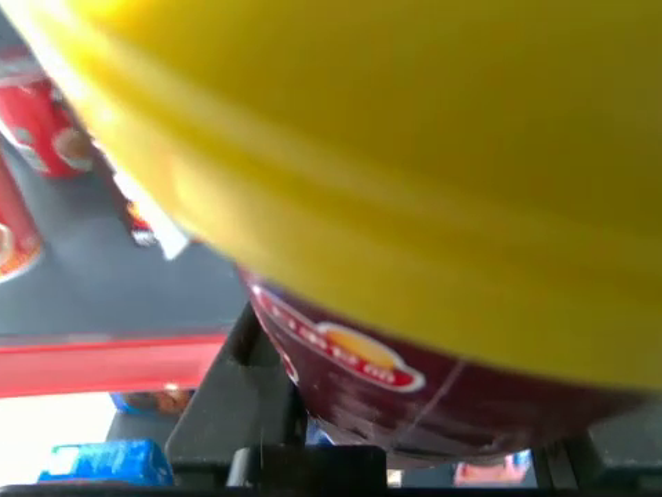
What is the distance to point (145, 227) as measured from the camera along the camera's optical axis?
1.218ft

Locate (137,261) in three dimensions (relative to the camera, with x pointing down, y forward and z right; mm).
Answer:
(10, 374, -152)

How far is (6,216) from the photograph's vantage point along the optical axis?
1.149 feet

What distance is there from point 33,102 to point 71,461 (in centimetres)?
41.0

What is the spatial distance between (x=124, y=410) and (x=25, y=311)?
1.264 ft

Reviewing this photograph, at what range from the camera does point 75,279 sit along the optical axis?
36.5cm

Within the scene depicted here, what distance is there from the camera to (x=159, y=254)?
37.9cm

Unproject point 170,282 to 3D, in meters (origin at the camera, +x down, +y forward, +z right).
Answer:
(0.026, 0.357, -0.121)

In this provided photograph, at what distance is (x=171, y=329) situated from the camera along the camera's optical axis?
1.074ft

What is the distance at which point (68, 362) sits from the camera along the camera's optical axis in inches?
12.87

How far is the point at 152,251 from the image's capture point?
381mm

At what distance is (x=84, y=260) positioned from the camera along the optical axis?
37.9 cm

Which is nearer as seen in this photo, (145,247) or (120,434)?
(145,247)

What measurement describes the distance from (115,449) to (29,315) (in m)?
0.298

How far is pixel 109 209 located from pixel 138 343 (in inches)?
6.10
